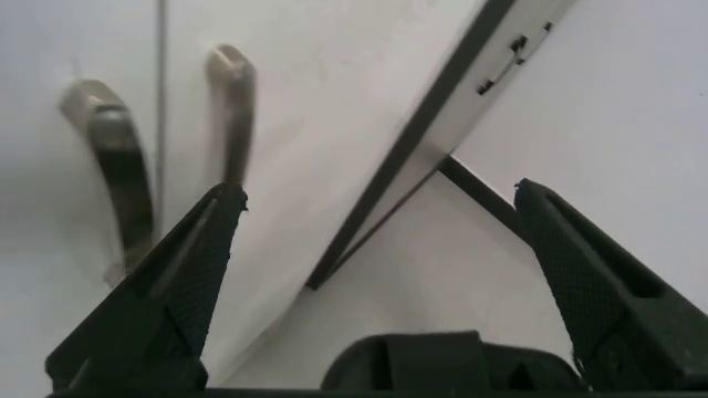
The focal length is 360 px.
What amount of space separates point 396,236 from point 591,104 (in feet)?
2.238

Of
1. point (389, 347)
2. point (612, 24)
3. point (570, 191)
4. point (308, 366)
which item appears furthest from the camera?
point (570, 191)

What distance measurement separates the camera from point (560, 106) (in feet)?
3.484

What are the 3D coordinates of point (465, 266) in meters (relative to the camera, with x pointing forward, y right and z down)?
(1.120, 0.361, 0.197)

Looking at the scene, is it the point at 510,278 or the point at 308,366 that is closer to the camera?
the point at 308,366

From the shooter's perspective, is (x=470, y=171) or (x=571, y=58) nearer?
(x=571, y=58)

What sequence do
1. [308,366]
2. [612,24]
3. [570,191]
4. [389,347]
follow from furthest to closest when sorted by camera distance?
[570,191], [612,24], [308,366], [389,347]

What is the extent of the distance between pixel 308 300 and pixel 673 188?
3.526 ft

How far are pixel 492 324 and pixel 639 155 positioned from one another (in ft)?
2.127

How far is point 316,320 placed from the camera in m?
0.814

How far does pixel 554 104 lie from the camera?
1066mm

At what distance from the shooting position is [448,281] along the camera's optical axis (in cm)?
105.3

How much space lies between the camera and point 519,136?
1.165 m

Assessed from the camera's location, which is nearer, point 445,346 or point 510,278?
point 445,346

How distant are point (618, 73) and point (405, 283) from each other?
0.816 meters

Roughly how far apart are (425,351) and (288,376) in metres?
0.524

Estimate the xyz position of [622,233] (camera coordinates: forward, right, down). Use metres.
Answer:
(1.116, 0.866, 0.093)

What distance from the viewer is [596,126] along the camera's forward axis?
1.034 m

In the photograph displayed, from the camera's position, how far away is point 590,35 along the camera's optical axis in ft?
3.100

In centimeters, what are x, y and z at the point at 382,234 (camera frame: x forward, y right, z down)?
(103.6, 9.1, 8.8)

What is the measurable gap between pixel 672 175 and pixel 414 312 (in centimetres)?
83.3

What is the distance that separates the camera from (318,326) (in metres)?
0.805

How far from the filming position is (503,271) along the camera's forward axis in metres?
1.183
